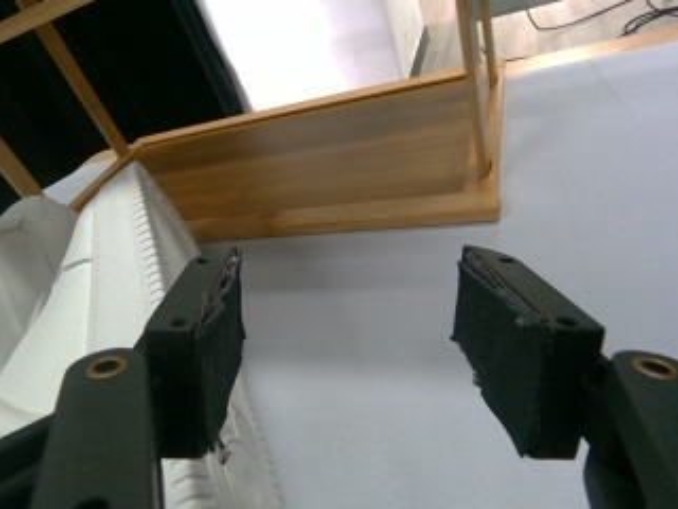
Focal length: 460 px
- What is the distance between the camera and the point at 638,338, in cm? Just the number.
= 20.4
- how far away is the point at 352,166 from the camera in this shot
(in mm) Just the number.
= 380
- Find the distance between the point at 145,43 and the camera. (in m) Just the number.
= 1.638
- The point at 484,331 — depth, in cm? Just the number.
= 9.0
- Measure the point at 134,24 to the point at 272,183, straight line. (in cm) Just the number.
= 156.5
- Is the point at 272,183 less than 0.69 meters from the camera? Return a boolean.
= True
